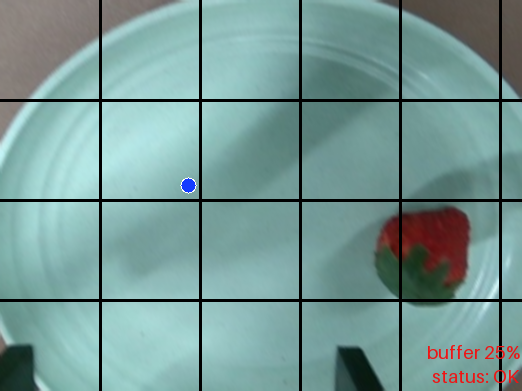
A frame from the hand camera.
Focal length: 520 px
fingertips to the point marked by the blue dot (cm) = 5.9
